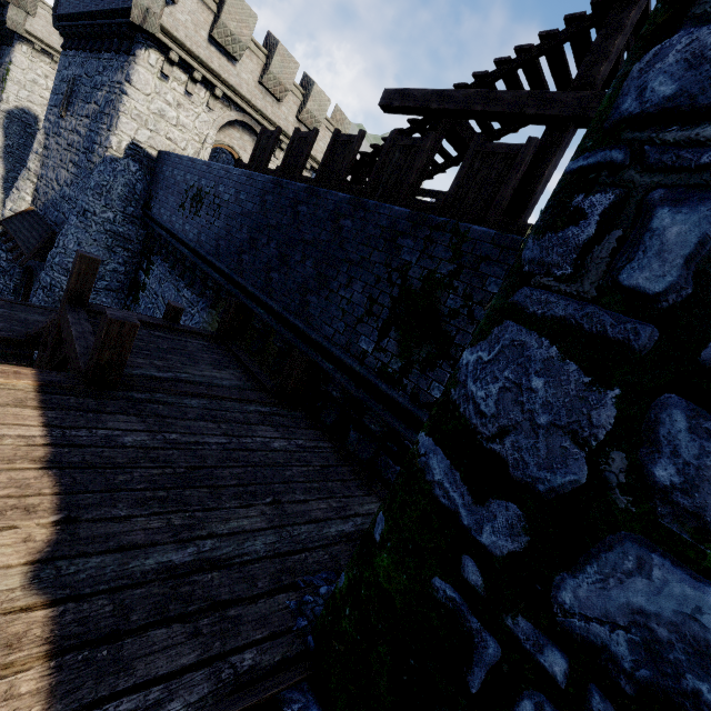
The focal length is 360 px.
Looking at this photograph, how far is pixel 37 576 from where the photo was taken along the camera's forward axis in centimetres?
235

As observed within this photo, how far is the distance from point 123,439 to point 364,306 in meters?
3.69

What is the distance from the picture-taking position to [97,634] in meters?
2.20

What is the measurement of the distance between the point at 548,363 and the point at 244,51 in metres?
19.2

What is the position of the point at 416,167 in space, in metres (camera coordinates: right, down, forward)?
(1.14, -3.55, 6.70)

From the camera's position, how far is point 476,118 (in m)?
6.59

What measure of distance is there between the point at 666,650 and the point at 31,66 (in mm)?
38965

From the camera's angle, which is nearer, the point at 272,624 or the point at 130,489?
the point at 272,624

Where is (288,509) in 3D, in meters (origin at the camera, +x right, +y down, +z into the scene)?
(-0.76, 1.75, 4.04)

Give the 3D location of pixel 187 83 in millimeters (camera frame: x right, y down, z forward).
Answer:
(-6957, -11228, 14695)

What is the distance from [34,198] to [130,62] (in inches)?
391

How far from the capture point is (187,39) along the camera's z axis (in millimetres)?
13711

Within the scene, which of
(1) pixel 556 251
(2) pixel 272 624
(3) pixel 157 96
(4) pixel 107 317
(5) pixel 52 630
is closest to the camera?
(1) pixel 556 251

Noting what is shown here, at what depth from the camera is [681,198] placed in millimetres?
1595

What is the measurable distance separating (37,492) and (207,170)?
35.9 feet

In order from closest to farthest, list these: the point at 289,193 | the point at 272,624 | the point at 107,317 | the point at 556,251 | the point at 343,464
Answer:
1. the point at 556,251
2. the point at 272,624
3. the point at 107,317
4. the point at 343,464
5. the point at 289,193

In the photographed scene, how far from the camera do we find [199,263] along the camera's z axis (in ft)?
34.5

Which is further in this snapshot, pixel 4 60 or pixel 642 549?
pixel 4 60

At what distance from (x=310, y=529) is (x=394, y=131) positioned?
291 inches

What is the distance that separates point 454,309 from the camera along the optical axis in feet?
15.3

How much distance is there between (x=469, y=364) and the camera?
2252mm

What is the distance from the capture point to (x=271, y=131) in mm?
10820

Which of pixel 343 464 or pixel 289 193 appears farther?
pixel 289 193
